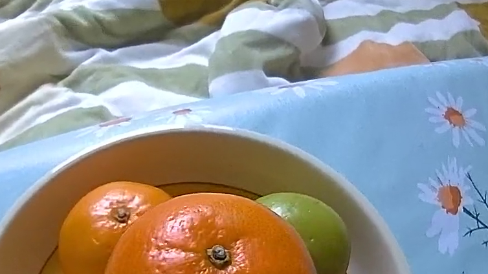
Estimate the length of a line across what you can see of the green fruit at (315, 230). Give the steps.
Actual size ≈ 4.1 cm
Endpoints: (286, 192), (346, 271)
Size in the image = √((346 - 286)² + (271 - 192)²) = 99 px
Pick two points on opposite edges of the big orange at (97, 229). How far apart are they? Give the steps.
Actual size ≈ 4.9 cm
Endpoints: (62, 271), (138, 183)
Size in the image = √((138 - 62)² + (271 - 183)²) = 116 px
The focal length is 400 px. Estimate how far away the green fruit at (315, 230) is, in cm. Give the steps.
Distance from the camera = focal length · actual size / size in the image = 400 · 4.1 / 99 = 16.6 cm
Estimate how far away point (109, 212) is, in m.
0.15
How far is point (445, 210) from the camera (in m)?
0.21
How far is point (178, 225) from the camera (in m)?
0.09
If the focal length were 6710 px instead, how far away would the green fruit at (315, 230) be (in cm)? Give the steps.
Distance from the camera = focal length · actual size / size in the image = 6710 · 4.1 / 99 = 277.9 cm
